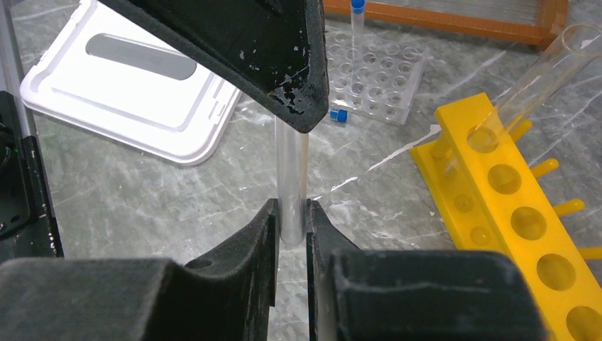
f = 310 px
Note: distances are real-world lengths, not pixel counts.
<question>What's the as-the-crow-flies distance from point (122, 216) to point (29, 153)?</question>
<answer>0.162 meters</answer>
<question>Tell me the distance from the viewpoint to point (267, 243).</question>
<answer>0.090 meters</answer>
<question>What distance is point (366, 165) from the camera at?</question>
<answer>0.321 meters</answer>
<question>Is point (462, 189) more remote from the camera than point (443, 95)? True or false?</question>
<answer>false</answer>
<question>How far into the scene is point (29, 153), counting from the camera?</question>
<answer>0.378 meters</answer>
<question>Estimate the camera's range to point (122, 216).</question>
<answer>0.337 meters</answer>
